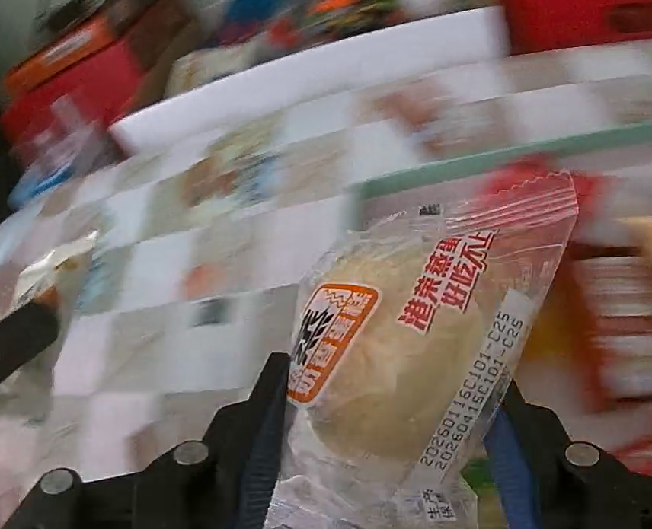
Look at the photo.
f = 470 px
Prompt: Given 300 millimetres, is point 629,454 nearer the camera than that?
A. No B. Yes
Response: B. Yes

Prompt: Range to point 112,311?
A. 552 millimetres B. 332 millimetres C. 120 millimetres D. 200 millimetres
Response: B. 332 millimetres

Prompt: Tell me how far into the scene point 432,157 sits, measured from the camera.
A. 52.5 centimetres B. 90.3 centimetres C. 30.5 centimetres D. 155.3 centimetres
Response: C. 30.5 centimetres

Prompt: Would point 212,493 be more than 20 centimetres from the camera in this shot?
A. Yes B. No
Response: B. No

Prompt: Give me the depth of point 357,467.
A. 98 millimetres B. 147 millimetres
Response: A. 98 millimetres

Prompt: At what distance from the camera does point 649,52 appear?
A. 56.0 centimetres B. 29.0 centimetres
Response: B. 29.0 centimetres

